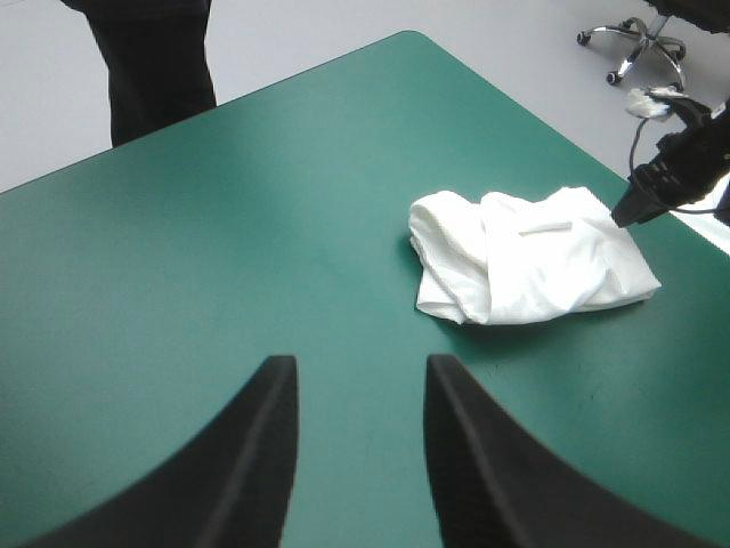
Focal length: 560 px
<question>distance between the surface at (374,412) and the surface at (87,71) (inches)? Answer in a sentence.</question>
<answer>As the crow flies, the surface at (374,412) to the surface at (87,71) is 66 inches.</answer>
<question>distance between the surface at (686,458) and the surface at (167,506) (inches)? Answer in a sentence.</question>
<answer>As the crow flies, the surface at (686,458) to the surface at (167,506) is 24 inches.</answer>
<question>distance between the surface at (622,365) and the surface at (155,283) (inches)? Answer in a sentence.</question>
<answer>As the crow flies, the surface at (622,365) to the surface at (155,283) is 19 inches.</answer>
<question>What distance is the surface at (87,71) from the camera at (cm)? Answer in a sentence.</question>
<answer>The surface at (87,71) has a depth from the camera of 179 centimetres.</answer>
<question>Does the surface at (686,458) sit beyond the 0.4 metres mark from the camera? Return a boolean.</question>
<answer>True</answer>
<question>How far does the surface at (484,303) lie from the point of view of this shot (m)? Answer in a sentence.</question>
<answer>The surface at (484,303) has a depth from the camera of 0.57 metres.</answer>
